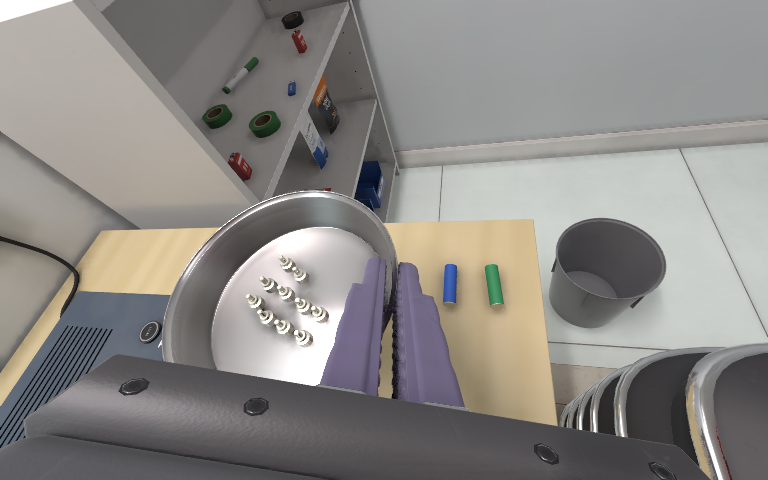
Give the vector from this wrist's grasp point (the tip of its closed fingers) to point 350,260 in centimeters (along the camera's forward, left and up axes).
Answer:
(2.9, 2.7, 0.9)

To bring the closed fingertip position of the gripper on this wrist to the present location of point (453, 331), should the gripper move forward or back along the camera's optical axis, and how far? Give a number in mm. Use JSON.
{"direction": "forward", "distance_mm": 150}

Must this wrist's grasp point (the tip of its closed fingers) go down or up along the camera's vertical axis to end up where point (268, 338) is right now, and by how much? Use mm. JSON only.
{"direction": "down", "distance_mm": 40}

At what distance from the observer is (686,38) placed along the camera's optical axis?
98.5cm

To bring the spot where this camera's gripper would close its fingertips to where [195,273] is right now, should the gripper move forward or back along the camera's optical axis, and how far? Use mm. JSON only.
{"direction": "forward", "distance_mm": 22}

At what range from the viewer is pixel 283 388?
0.235 ft

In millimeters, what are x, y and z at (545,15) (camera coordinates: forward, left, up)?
(986, -478, 664)

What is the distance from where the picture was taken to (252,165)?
642 millimetres

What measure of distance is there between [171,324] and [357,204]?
13.8cm

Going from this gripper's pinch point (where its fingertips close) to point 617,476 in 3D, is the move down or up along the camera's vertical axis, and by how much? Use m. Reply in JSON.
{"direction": "down", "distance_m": 0.022}

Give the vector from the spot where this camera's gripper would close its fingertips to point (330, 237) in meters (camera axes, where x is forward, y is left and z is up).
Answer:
(0.045, 0.044, 0.026)

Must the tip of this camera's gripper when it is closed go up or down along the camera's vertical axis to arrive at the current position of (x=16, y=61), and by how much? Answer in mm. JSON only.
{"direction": "up", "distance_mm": 221}

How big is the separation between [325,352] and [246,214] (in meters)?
0.117

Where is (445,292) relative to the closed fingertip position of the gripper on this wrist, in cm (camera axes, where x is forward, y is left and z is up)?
(16.3, -6.5, -3.5)

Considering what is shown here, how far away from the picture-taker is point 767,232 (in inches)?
41.01

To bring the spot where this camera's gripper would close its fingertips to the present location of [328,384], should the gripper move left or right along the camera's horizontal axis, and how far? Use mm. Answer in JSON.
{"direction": "left", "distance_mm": 19}

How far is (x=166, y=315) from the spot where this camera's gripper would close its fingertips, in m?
0.141

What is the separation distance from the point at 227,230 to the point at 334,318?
0.340ft

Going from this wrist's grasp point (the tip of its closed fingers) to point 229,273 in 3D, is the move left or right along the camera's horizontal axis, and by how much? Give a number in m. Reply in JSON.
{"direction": "left", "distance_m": 0.119}

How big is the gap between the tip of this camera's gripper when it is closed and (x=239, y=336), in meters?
0.109
